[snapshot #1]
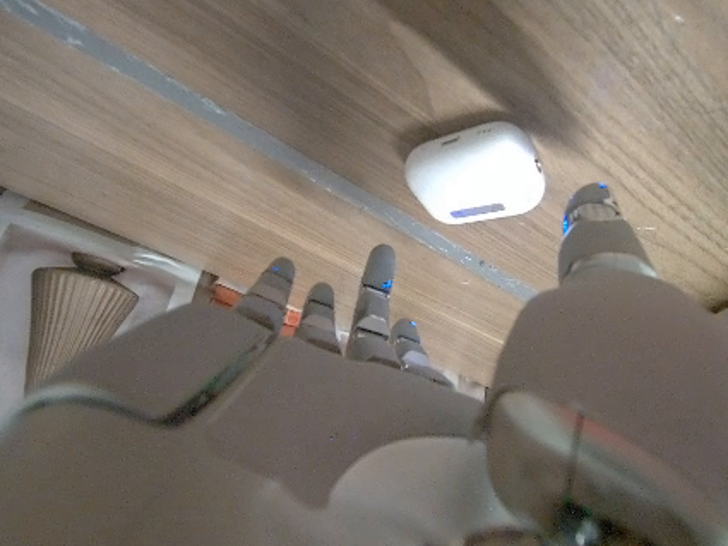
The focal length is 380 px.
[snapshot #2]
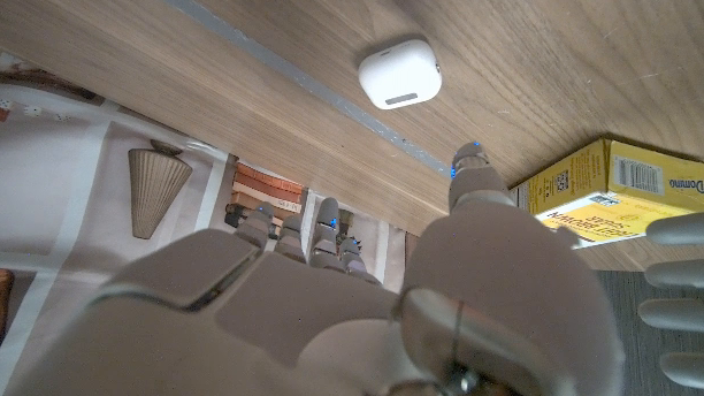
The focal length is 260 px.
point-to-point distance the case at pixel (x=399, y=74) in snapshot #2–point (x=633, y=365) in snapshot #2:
175 centimetres
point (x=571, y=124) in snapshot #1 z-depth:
14 centimetres
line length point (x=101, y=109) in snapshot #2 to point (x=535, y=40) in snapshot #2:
51 centimetres
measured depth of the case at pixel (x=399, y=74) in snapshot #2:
18 centimetres
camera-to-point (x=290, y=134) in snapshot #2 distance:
34 centimetres
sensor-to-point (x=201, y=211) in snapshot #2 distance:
41 centimetres
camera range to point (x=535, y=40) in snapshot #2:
16 centimetres
